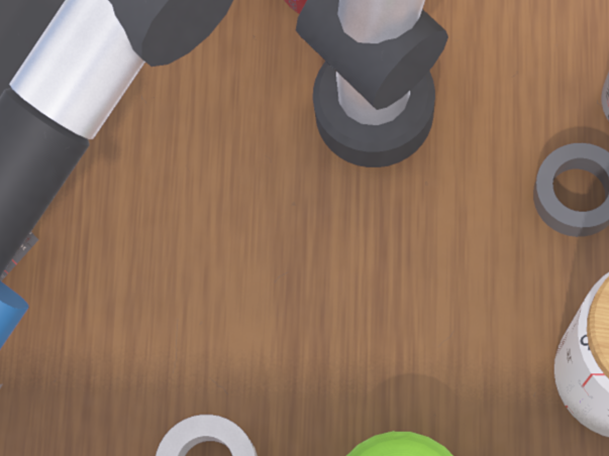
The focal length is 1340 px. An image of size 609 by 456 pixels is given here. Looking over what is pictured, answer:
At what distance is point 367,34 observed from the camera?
2.159ft

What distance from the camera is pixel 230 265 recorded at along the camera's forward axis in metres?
0.776

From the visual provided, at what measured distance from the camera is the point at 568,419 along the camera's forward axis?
73.9 cm

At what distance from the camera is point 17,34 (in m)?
0.818

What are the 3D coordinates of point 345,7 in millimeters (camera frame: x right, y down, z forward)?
(20, -107, 655)

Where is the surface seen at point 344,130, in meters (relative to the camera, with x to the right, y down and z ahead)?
(0.023, -0.055, 0.758)

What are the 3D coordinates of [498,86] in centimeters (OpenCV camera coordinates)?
(11.5, -8.4, 79.8)

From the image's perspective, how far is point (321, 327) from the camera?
0.762 meters

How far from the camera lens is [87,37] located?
1.772ft

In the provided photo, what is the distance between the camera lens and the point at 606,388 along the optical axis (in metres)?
0.638

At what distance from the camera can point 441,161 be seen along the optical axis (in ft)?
2.579

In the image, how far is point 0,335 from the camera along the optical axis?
1.835 feet

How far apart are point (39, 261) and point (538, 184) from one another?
0.291 meters
